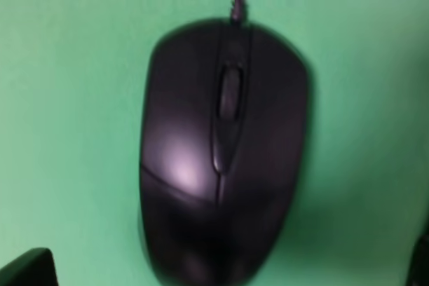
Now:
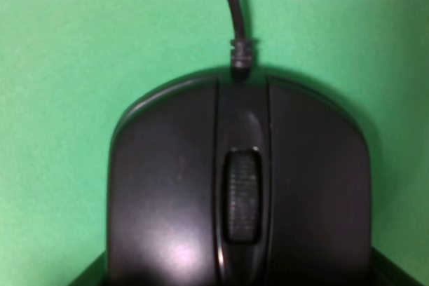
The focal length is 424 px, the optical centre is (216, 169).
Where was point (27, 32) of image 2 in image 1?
out of view
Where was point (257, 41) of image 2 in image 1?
[248, 5]
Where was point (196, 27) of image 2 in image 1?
out of view
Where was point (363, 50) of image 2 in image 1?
[315, 17]
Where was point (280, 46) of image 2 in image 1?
[262, 12]
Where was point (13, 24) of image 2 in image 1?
out of view
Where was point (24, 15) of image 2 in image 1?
out of view
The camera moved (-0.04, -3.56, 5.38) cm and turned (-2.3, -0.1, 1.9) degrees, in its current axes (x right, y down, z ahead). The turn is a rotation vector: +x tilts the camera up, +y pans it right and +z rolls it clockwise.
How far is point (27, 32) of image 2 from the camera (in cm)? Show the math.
Same point in image 1: out of view, so can't triangulate
Estimated depth: about 9.9 cm
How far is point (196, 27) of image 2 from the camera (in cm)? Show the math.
Same point in image 1: out of view, so can't triangulate
Estimated depth: about 10.0 cm
